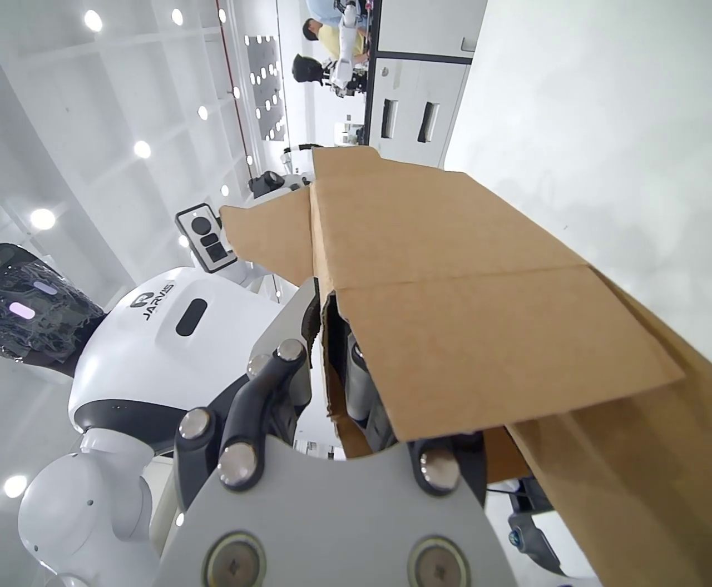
Operator: depth check: the point at [82, 264] vs the point at [172, 56], which is farther
Robot: the point at [172, 56]
Operator: hey which is further back, the point at [169, 243] or the point at [67, 467]
Robot: the point at [169, 243]
Operator: What's the distance to the point at [302, 71] from the camera position?
Robot: approx. 2.02m
Operator: Please report the distance between the lens and the point at [488, 52].
Robot: approx. 0.48m
